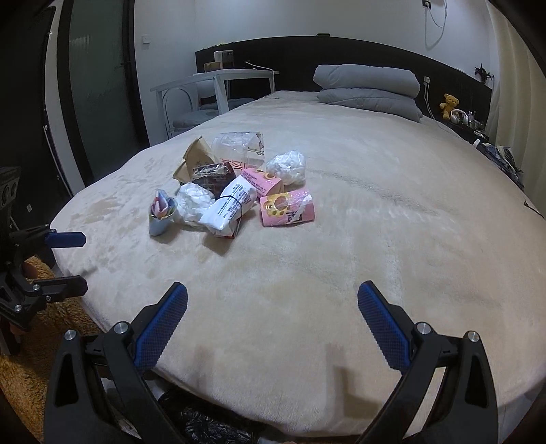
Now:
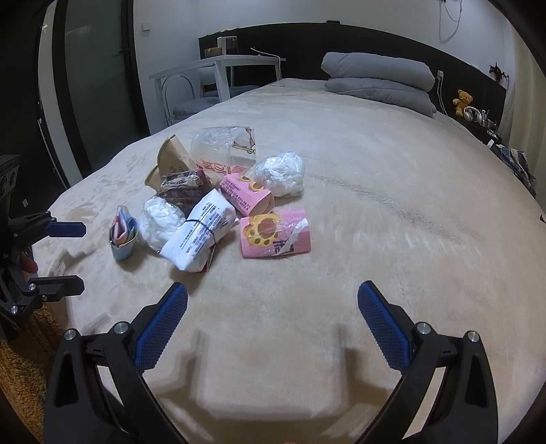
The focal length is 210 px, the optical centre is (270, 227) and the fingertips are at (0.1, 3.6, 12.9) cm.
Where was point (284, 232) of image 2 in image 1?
[294, 205]
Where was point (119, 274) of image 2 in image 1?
[155, 246]
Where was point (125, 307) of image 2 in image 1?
[163, 271]
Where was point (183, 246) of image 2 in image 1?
[220, 213]
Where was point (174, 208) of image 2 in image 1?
[206, 191]
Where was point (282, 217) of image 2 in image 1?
[292, 195]
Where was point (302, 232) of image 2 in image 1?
[308, 204]
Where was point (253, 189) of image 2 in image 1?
[267, 178]
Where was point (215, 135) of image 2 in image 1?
[232, 138]
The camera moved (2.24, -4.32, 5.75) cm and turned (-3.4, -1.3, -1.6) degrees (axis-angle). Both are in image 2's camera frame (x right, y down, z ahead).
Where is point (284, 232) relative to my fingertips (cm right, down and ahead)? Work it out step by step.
Match in image 1: (294, 205)
Lens distortion: small
Corrected for the turn = (294, 205) rotated by (3.4, 1.3, 1.6) degrees = (300, 193)
Disparity in y = 193 - 232 = -39 px
Pixels from centre = 193 - 227 = -34 px
Depth = (focal length * move down - pixels from centre * move ahead) / disparity = (210 * (-4.32) - (-34) * 5.75) / (-39) = (-907.2 - (-195.5)) / (-39) = -711.7 / (-39) = 18.2 cm
Right of the camera = (x - centre x) * depth / focal length = (284 - 270) * 18.2 / 210 = 1.2 cm
Down from the camera = (y - centre y) * depth / focal length = (232 - 227) * 18.2 / 210 = 0.4 cm
Offset = (right, down, depth) - fingertips = (1.2, 0.4, 18.2) - (0.1, 3.6, 12.9) = (1.1, -3.2, 5.3) cm
Between the fingers? no
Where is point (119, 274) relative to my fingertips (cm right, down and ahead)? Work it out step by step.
Match in image 1: (155, 246)
Lens distortion: too large to triangulate
Depth ≈ 17.3 cm
Right of the camera ≈ -15.8 cm
Down from the camera ≈ 4.9 cm
Offset = (right, down, depth) - fingertips = (-15.8, 4.9, 17.3) - (0.1, 3.6, 12.9) = (-15.9, 1.3, 4.4) cm
Between the fingers? no
